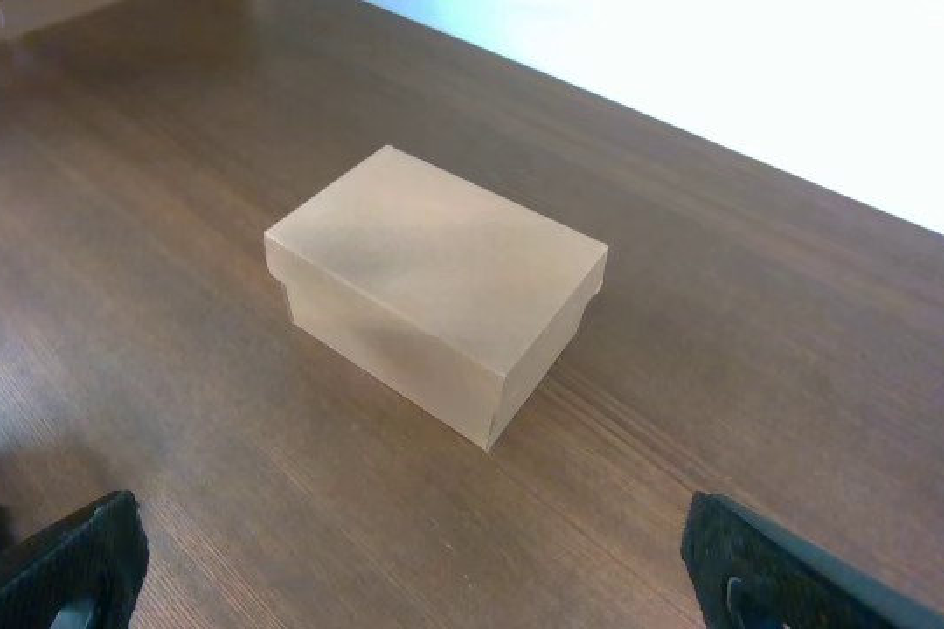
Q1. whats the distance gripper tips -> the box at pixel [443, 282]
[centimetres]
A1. 27.6 centimetres from the fingertips.

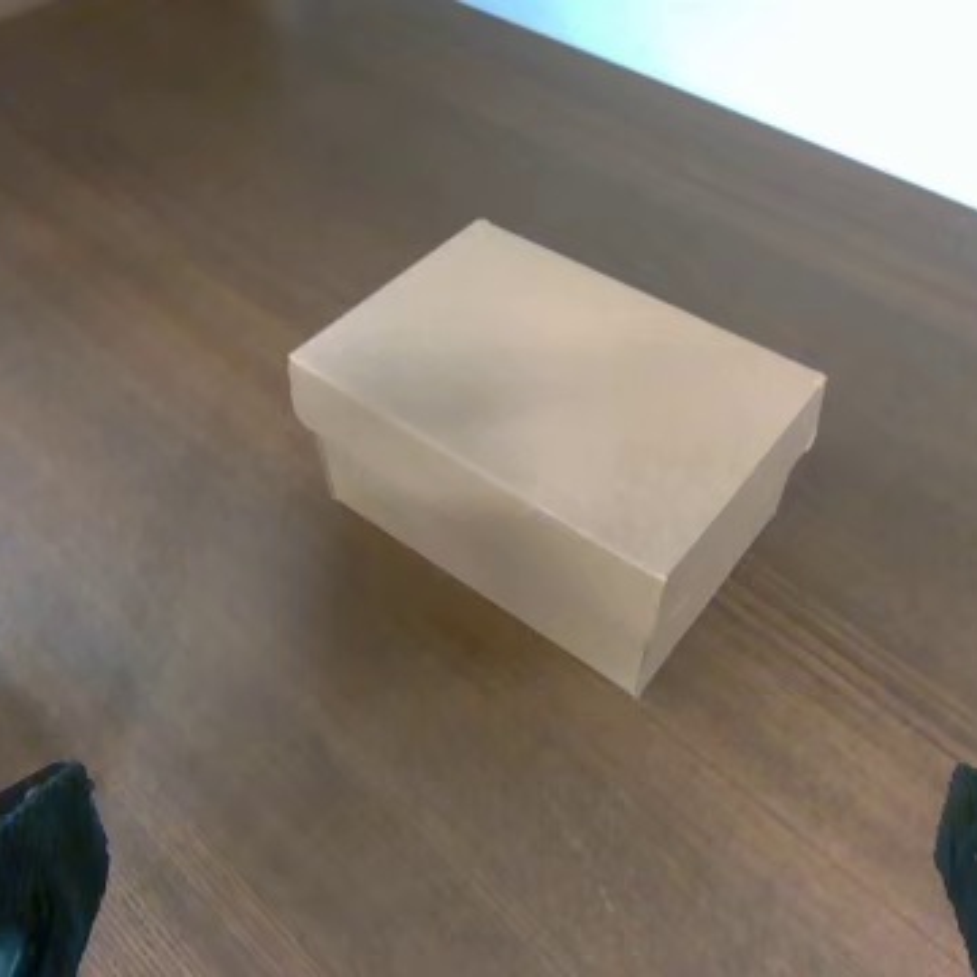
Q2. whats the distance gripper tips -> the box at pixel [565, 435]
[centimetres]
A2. 27.3 centimetres from the fingertips.

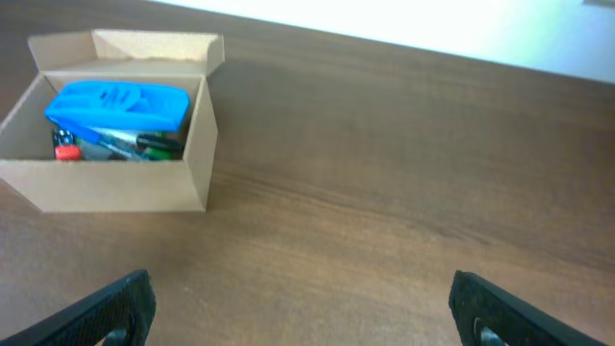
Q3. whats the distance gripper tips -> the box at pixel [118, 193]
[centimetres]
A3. 31.8 centimetres from the fingertips.

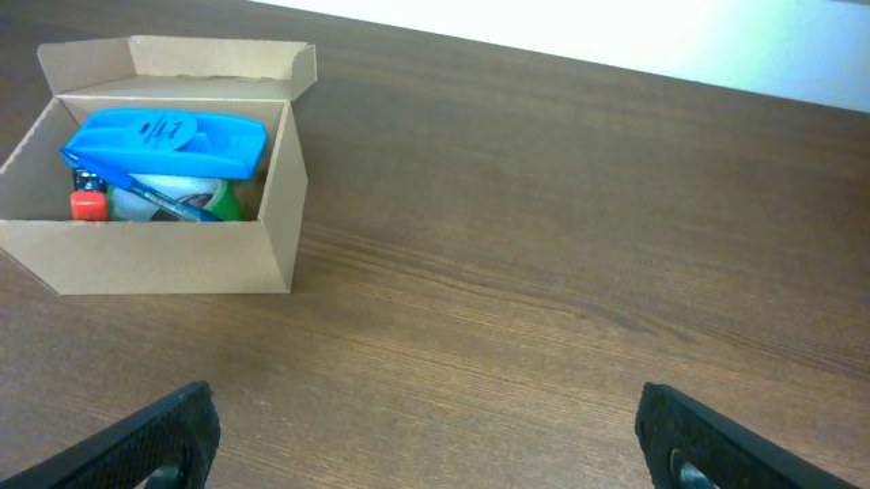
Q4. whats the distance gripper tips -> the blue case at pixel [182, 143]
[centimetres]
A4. 32.7 centimetres from the fingertips.

